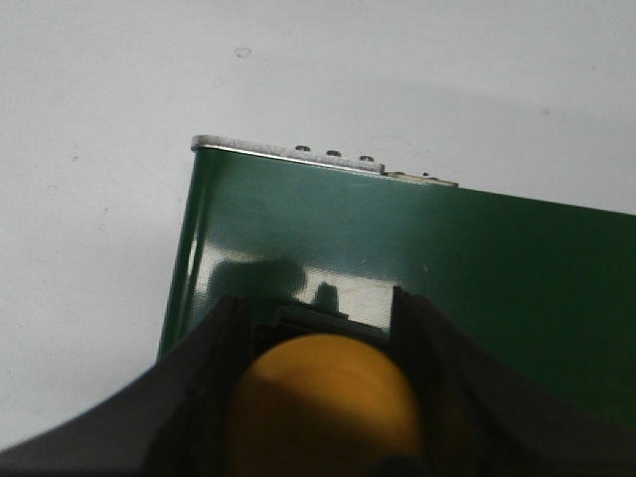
As seen in the photo, which lies farther from the camera: the spot at x=289, y=225 or the spot at x=518, y=53?
Answer:
the spot at x=518, y=53
Could you figure out which of the spot at x=69, y=406 and the spot at x=191, y=235 is farther away?
Answer:
the spot at x=69, y=406
Estimate the camera's range to the spot at x=502, y=304. A rough figure will do.
Answer:
20 cm
I'd like the distance from the camera to the spot at x=480, y=368. A rough figure will do.
Answer:
9 cm
